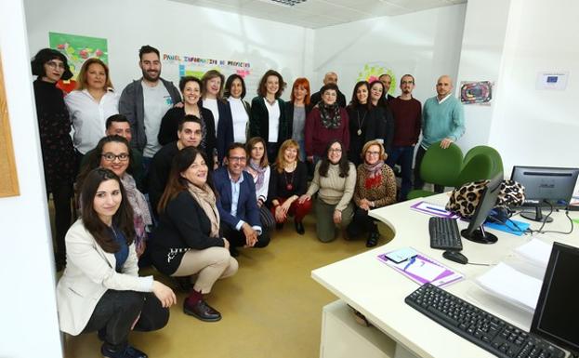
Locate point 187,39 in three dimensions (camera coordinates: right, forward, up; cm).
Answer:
(-144, 475, 196)

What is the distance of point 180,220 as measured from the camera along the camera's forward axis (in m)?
2.02

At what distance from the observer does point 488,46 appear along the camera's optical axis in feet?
12.3

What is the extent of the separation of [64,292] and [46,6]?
3.68m

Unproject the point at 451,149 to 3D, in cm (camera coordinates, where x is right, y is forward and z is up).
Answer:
(164, 343, 30)

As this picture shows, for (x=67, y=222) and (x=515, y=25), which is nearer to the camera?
(x=67, y=222)

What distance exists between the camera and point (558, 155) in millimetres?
3602

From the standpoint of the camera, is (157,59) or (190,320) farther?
(157,59)

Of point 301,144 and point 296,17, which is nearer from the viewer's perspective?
point 301,144

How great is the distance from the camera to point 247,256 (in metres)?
2.98

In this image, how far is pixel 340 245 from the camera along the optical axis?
3275 millimetres

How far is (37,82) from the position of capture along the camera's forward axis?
7.64 ft

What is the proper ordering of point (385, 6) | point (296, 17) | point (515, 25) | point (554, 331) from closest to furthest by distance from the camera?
point (554, 331), point (515, 25), point (385, 6), point (296, 17)

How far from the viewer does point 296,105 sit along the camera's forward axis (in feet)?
12.2

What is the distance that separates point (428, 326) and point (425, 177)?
270 centimetres

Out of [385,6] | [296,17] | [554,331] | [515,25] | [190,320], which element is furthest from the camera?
[296,17]

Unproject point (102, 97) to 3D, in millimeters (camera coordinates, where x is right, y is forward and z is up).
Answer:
(-1449, 2621, 634)

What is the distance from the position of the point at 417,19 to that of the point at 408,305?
443 cm

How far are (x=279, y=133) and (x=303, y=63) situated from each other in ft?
10.1

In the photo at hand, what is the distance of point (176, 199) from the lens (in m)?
2.03

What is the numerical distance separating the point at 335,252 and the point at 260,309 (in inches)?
42.9

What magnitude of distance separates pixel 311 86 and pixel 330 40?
0.91 m

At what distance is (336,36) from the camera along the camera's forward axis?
18.6ft
